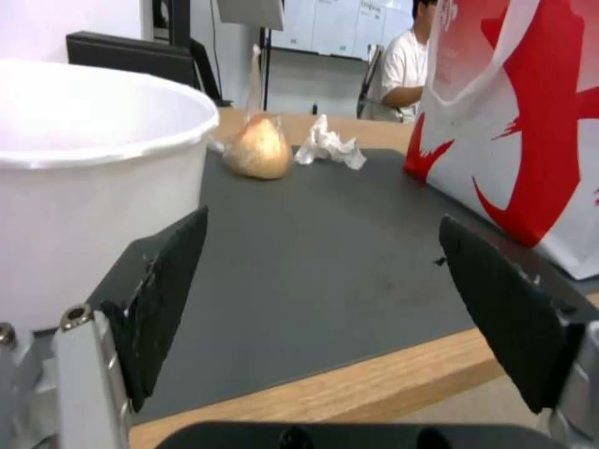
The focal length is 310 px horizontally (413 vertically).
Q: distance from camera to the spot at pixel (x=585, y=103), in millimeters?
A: 287 millimeters
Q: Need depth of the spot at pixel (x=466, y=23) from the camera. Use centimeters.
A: 36.6 centimeters
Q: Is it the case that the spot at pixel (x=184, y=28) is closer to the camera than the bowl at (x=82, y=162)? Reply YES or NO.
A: NO
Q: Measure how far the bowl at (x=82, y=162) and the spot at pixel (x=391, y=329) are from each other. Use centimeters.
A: 21.4 centimeters
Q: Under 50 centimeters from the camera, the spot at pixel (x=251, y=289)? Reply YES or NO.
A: YES
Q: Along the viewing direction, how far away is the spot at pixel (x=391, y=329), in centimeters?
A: 23.3 centimeters
